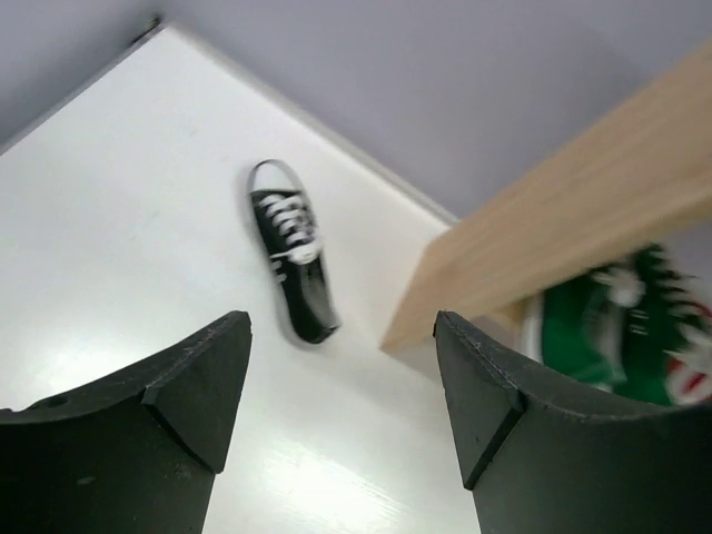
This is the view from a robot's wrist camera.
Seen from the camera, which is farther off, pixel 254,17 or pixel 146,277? Pixel 254,17 is farther.
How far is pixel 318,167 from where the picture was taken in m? Roughly 0.650 m from the viewpoint.
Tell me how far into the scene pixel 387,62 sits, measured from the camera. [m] Around 0.573 m.
